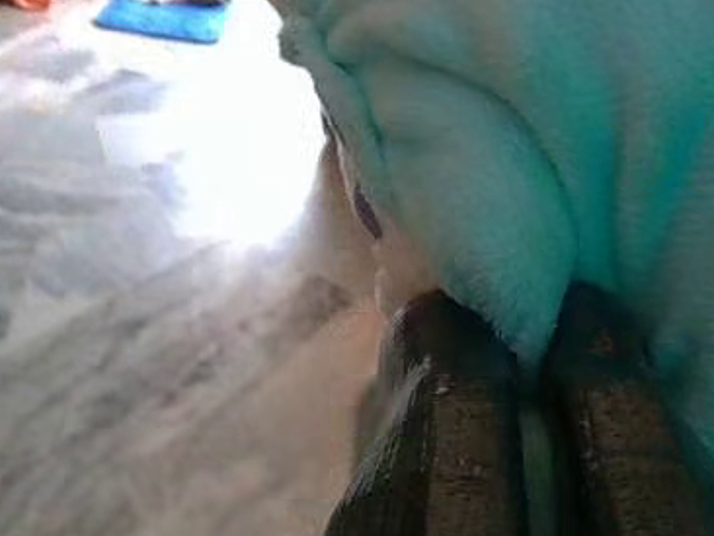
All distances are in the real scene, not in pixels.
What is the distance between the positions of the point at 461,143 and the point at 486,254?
0.61 inches

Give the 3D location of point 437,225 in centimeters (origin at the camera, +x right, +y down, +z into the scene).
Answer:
(0.9, -0.5, 8.9)

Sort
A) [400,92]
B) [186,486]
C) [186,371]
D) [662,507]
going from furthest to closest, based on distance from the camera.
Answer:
[186,371]
[186,486]
[400,92]
[662,507]

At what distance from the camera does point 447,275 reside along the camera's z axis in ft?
0.285

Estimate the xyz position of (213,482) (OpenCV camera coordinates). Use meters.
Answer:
(-0.198, 0.303, 1.145)

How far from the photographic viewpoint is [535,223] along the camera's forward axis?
0.087 meters

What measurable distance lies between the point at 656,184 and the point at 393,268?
34 millimetres

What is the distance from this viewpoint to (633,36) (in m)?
0.090

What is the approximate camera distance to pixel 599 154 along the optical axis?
90mm

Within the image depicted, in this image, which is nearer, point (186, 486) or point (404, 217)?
point (404, 217)

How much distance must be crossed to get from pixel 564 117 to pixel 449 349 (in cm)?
3.2

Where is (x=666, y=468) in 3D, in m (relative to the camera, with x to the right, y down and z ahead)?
(0.025, 0.016, 0.061)

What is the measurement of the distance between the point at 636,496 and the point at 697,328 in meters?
0.035

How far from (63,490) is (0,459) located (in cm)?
10.4

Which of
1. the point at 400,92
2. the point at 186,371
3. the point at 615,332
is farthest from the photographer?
the point at 186,371

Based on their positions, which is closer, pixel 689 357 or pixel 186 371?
pixel 689 357

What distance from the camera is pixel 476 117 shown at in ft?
0.309

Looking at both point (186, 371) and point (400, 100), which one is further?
point (186, 371)

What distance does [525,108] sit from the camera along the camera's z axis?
92 mm

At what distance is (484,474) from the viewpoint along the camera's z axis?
61 mm

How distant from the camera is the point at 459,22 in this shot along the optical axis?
9.9cm

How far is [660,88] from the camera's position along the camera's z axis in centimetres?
8.8

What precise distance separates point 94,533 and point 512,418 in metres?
1.103
